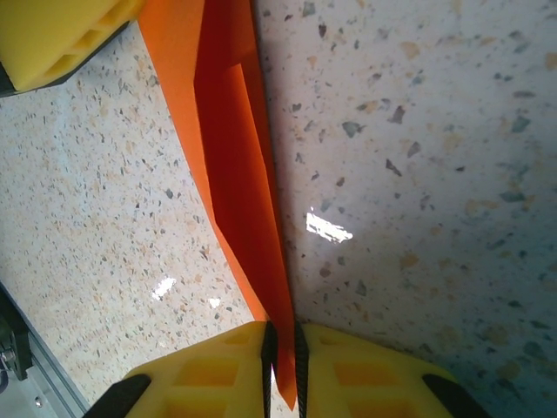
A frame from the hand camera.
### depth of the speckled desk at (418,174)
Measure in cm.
Estimated at 6.5 cm.

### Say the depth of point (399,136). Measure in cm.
It's about 6.6 cm away.

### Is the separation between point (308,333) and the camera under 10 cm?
yes

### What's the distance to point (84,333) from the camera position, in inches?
Its depth is about 8.1 in.

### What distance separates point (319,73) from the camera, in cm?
Its depth is about 7.3 cm.

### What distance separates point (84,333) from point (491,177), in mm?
228 mm

